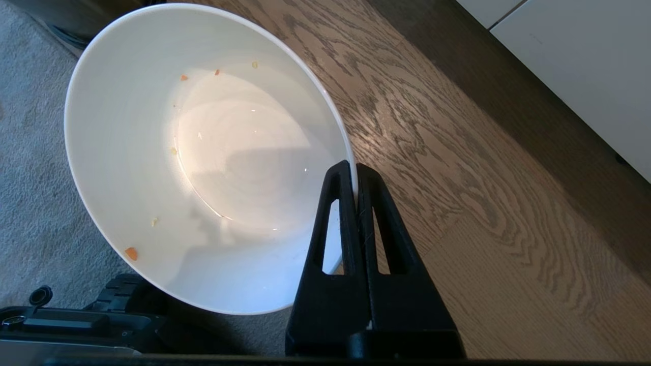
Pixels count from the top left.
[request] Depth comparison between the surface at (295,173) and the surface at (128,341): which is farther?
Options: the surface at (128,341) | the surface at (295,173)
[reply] the surface at (128,341)
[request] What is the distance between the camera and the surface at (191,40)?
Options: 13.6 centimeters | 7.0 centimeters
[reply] 13.6 centimeters
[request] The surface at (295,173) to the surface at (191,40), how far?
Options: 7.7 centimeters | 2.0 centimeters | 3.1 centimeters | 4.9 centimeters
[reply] 7.7 centimeters
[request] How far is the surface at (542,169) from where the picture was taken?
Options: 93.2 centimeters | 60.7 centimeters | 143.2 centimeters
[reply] 60.7 centimeters
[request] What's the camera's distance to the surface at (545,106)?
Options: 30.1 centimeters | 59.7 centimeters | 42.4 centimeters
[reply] 59.7 centimeters
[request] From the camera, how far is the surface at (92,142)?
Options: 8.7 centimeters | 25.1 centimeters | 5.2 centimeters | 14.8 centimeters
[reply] 14.8 centimeters
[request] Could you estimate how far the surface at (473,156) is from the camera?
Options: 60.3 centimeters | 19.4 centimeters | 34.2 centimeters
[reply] 60.3 centimeters
